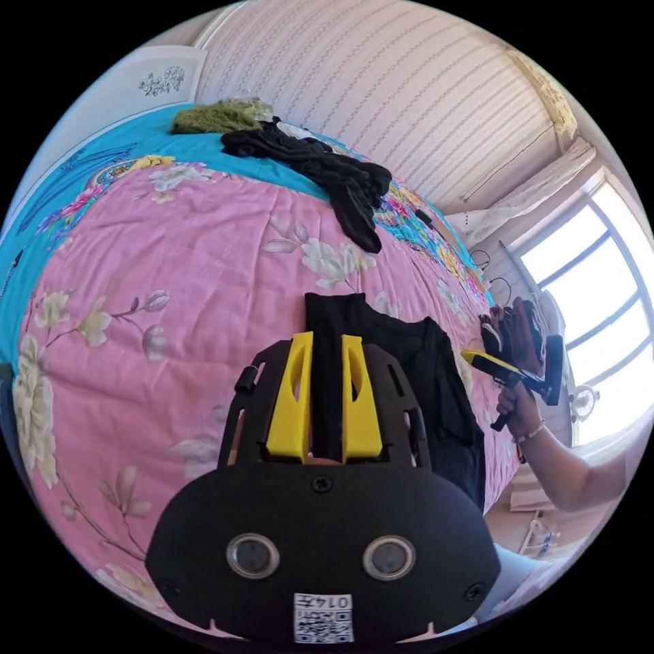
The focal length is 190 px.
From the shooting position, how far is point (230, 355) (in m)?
0.20

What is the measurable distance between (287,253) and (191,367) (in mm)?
230

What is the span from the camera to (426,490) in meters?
0.04

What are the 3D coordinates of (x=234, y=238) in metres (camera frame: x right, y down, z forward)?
(-0.153, -0.150, 0.261)

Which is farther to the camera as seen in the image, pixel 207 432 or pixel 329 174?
pixel 329 174

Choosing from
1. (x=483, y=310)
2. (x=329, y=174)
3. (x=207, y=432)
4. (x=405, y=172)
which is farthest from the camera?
(x=405, y=172)

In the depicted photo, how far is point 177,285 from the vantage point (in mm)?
192

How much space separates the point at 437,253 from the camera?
815mm

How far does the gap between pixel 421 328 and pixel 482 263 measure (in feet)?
7.21

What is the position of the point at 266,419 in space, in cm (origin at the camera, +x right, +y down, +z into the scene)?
(-2.5, 3.4, 6.8)

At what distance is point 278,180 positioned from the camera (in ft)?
1.36

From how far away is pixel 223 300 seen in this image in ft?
0.72

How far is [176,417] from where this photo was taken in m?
0.14

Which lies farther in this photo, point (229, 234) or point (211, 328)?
point (229, 234)

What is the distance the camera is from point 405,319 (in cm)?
41.4

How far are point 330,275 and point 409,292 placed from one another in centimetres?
23.7

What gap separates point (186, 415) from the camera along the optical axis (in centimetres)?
14.9

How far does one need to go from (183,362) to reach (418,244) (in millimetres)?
859

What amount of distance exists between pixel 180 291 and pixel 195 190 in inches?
10.24

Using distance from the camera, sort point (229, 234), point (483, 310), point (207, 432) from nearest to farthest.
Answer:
1. point (207, 432)
2. point (229, 234)
3. point (483, 310)

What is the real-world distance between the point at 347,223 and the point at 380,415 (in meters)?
0.48

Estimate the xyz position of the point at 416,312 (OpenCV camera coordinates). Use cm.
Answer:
(21.4, -5.3, 44.8)
